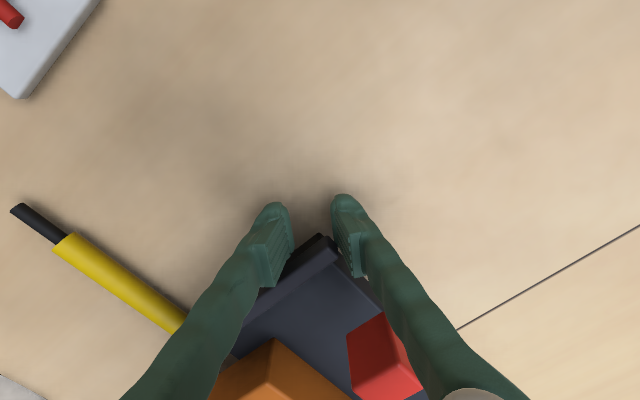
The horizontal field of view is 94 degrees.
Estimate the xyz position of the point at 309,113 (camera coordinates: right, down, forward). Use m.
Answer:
(-0.006, -0.047, 0.162)

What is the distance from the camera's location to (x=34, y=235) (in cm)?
18.9

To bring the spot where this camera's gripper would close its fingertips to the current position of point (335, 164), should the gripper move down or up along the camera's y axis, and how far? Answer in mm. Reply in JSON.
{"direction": "up", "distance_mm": 34}

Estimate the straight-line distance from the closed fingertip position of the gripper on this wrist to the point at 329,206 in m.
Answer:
0.016

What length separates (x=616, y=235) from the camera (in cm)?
19.4

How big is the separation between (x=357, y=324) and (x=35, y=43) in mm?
226

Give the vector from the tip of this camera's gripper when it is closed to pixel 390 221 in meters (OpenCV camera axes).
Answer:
(0.049, 0.000, 0.012)

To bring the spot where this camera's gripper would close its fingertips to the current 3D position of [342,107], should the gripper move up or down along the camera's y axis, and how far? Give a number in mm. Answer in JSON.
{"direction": "up", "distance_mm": 64}

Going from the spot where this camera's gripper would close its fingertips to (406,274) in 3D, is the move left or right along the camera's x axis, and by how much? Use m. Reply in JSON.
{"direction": "right", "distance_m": 0.036}

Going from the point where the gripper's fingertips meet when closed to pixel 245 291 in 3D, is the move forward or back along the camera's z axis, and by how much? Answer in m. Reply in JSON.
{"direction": "back", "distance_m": 0.051}

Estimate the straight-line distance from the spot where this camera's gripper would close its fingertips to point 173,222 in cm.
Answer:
8.7

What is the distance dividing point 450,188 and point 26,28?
23.0 cm

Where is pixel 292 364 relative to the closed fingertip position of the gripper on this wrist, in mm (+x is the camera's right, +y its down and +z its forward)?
(-13, 91, 15)

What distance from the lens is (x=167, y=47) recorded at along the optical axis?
0.149 meters

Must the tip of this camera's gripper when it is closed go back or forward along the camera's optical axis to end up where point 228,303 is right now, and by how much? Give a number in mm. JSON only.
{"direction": "back", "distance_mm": 66}

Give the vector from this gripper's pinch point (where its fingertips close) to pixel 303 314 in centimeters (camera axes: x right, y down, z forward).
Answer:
(-0.6, 5.8, 1.2)

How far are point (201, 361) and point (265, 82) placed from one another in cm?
12.8

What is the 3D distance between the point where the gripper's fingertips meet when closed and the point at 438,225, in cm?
8.1

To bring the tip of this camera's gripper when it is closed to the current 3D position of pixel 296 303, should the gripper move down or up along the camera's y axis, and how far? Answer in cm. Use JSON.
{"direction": "down", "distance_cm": 5.0}

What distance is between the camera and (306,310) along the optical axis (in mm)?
187
